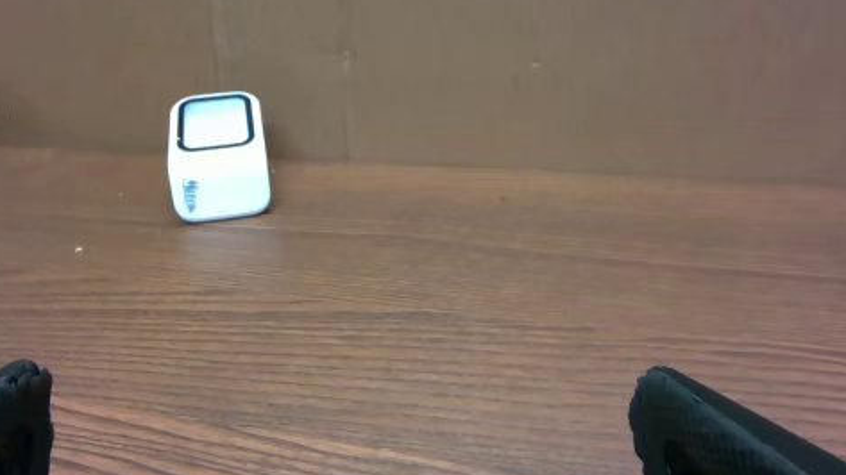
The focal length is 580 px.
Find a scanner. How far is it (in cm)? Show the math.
Pixel: (220, 158)
Opposite edges: (166, 163), (267, 150)
Apparent span = √((267 - 166)² + (163 - 150)²) = 102 px
Actual span ≈ 9.2 cm
Depth = focal length × actual span / apparent span = 580 × 9.2 / 102 = 52.3 cm
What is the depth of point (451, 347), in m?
0.376
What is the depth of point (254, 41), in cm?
62.9
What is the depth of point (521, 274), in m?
0.446
